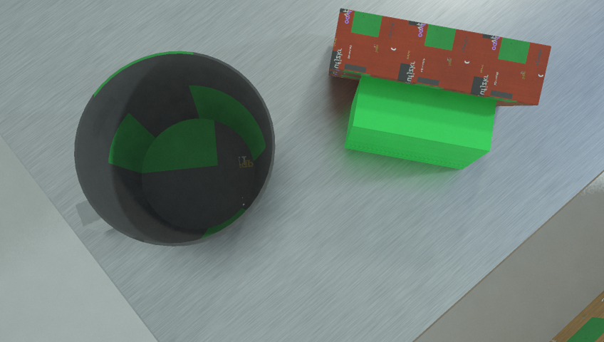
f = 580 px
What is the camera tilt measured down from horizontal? roughly 79°
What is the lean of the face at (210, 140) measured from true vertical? roughly 90°
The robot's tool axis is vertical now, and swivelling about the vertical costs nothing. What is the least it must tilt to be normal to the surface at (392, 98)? roughly 0°
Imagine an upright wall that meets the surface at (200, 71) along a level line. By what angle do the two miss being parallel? roughly 7°
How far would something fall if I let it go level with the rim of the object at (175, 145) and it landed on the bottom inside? roughly 4.4 inches
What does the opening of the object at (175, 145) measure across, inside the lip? roughly 5.9 inches
